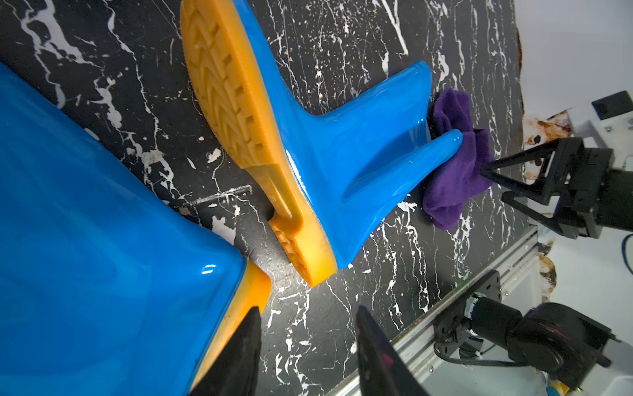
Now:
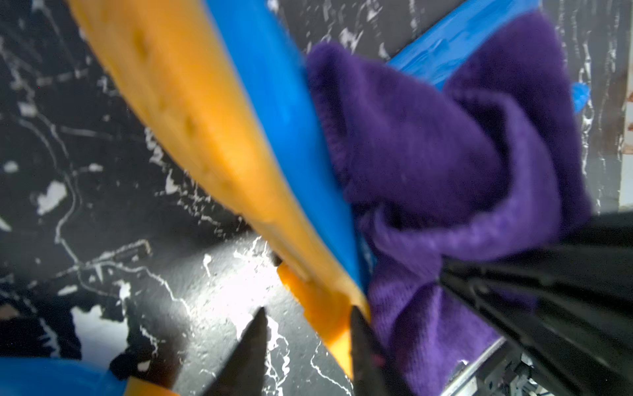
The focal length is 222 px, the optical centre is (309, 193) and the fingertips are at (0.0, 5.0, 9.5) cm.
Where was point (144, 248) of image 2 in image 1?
[249, 189]
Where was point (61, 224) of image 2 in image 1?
[215, 170]
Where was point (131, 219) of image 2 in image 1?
[245, 173]
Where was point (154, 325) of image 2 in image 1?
[247, 234]
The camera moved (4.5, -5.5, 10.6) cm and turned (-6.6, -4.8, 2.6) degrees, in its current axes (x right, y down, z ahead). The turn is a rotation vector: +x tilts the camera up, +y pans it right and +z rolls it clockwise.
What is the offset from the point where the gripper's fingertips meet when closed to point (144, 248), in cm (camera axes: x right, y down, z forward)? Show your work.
Match in image 1: (249, 189)
Lens distortion: small
Corrected for the turn = (249, 189) rotated by (6.6, 4.8, -2.6) degrees = (267, 166)
Parallax in x = 267 - 144 = 123 px
Pixels from centre = 267 - 309 = -42 px
Depth = (focal length * move right - pixels from centre * move ahead) / parallax = (222 * 4.5 - (-42) * 10.6) / 123 = (999 - (-445.2)) / 123 = 1444.2 / 123 = 11.7 cm
Right of the camera ~ -8.7 cm
Down from the camera ~ 2.7 cm
Offset = (right, down, depth) - fingertips = (-8.7, 2.7, 11.7) - (0.0, 5.0, 9.5) = (-8.7, -2.3, 2.2) cm
If I closed now, would that point be between the fingertips? no
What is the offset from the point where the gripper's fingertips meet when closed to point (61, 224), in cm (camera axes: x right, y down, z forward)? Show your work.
Match in image 1: (215, 170)
Lens distortion: small
Corrected for the turn = (215, 170) rotated by (6.6, 4.8, -2.6) degrees = (233, 149)
Parallax in x = 233 - 61 = 172 px
Pixels from centre = 233 - 309 = -76 px
Depth = (focal length * move right - pixels from centre * move ahead) / parallax = (222 * 4.5 - (-76) * 10.6) / 172 = (999 - (-805.6)) / 172 = 1804.6 / 172 = 10.5 cm
Right of the camera = (x - centre x) * depth / focal length = (61 - 309) * 10.5 / 222 = -11.7 cm
Down from the camera = (y - centre y) * depth / focal length = (224 - 193) * 10.5 / 222 = 1.5 cm
Offset = (right, down, depth) - fingertips = (-11.7, 1.5, 10.5) - (0.0, 5.0, 9.5) = (-11.7, -3.5, 1.0) cm
If I closed now, would that point be between the fingertips? no
